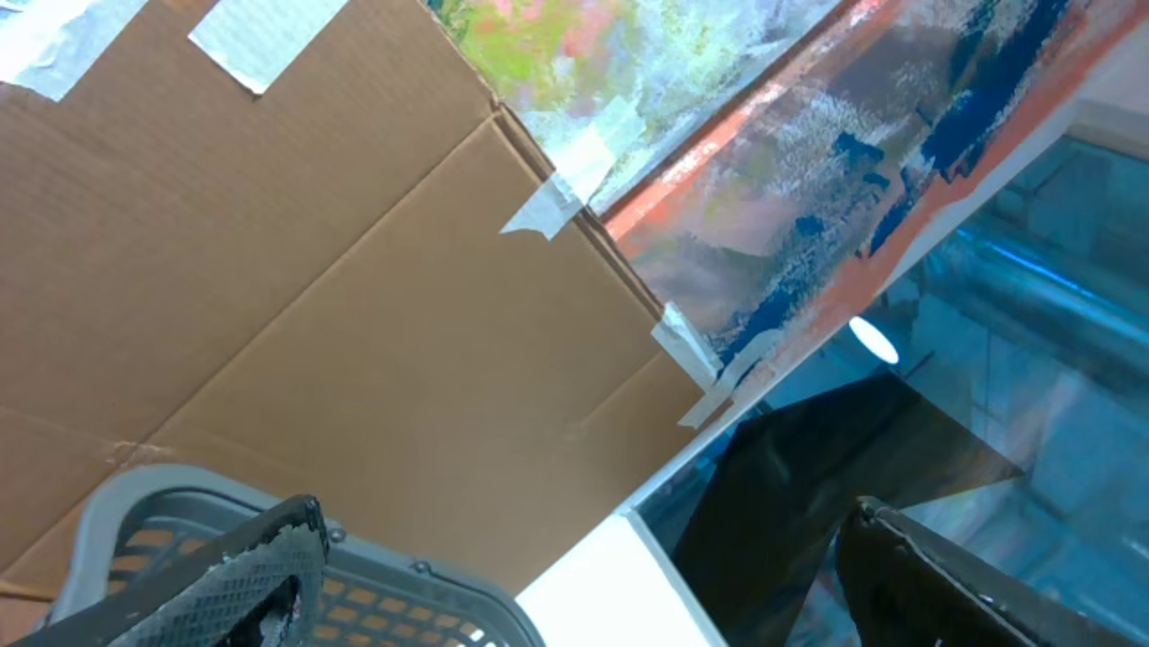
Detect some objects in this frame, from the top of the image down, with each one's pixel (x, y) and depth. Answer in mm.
colorful abstract painting: [557, 63], 467 mm
colorful abstract painting: [781, 223], 700 mm
brown cardboard box: [313, 283], 471 mm
gray plastic basket: [139, 522], 350 mm

